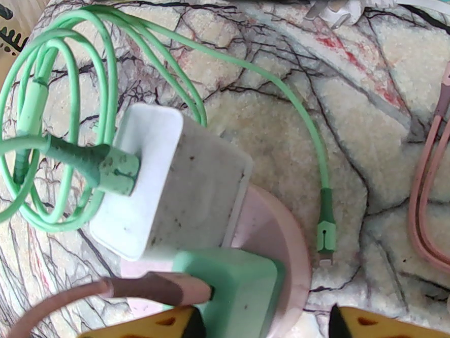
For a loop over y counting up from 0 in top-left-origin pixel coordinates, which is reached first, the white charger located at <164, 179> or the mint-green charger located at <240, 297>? the white charger
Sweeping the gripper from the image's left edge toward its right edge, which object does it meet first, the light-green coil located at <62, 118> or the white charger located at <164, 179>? the light-green coil
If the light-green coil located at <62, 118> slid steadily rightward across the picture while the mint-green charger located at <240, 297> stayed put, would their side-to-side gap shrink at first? yes
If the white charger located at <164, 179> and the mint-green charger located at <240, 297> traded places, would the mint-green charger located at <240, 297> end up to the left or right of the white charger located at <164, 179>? left
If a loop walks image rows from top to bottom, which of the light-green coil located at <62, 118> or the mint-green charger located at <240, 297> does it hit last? the mint-green charger
